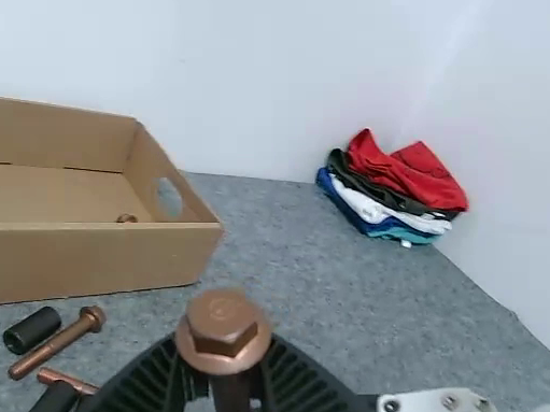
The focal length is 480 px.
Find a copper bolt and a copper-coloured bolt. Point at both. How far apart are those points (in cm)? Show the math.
Copper bolt: at (93, 318), depth ≈ 34.5 cm
Copper-coloured bolt: at (46, 375), depth ≈ 30.2 cm
Gap across the image ≈ 3.3 cm
Depth gap = 34.5 − 30.2 = 4.3 cm
Straight-line distance = √(gap across the image² + depth gap²) = √(3.3² + 4.3²) = 5.4 cm
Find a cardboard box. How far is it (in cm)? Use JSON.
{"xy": [34, 180], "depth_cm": 46.3}
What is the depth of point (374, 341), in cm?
48.9
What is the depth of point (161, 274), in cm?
40.5
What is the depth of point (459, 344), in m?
0.55
